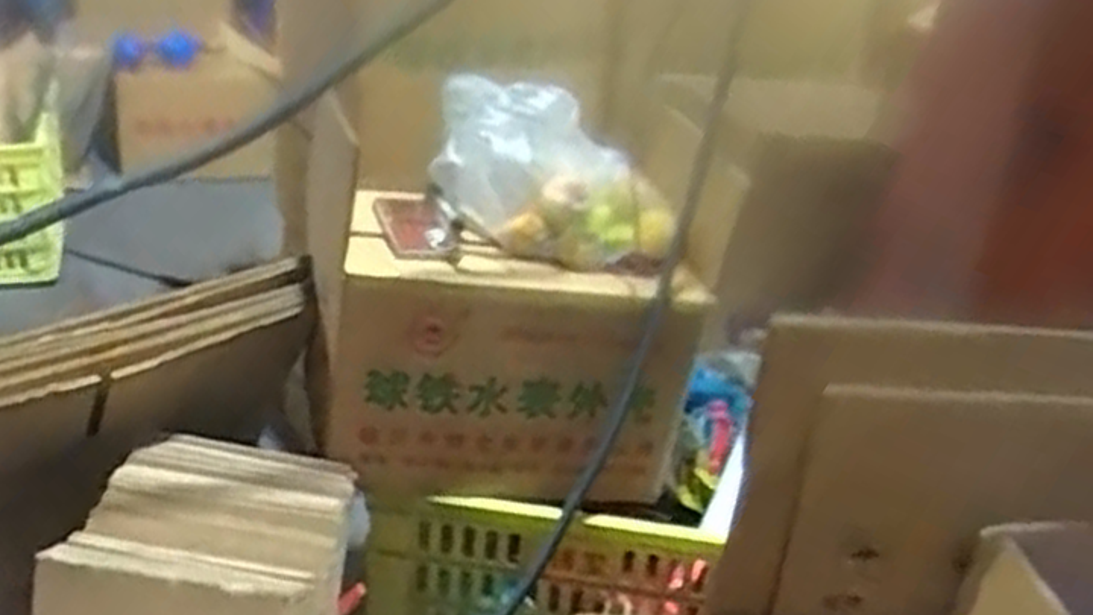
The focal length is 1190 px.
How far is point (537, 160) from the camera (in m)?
1.362
